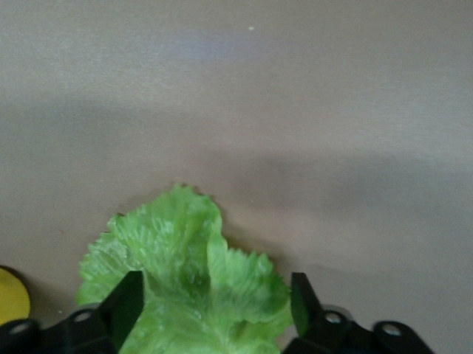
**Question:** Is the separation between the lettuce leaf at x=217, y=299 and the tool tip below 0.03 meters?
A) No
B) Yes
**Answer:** B

